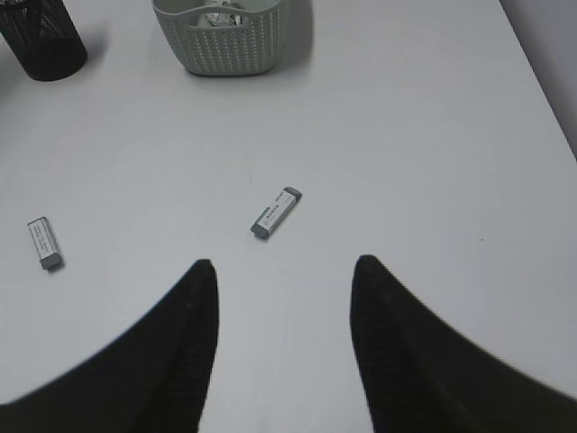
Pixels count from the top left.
(1) My fingers vs the eraser located at (50, 257): how far apart, left to right? No need to be exact.
Solution: Left: 20 centimetres.
(2) quick check: the basket located at (247, 49) left or right of the tool tip
Solution: Left.
(3) Along the direction of approach, how far does the eraser located at (50, 257) lie ahead of the tips? No need to be exact.
Solution: 24 centimetres.
(4) Measured only along the gripper's pointing direction, how far away from the fingertips is the basket located at (247, 49)? No need to be exact.
Solution: 42 centimetres.
